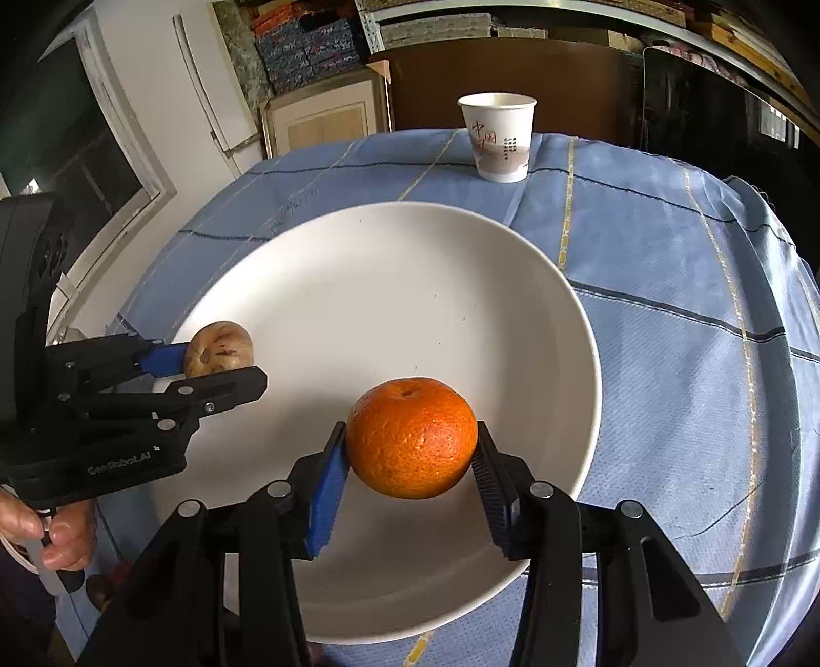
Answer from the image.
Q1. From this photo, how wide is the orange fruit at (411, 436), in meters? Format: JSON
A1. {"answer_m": 0.045}

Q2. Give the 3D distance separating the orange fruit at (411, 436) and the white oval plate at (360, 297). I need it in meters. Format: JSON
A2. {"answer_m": 0.128}

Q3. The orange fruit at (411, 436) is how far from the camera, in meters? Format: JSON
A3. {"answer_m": 0.096}

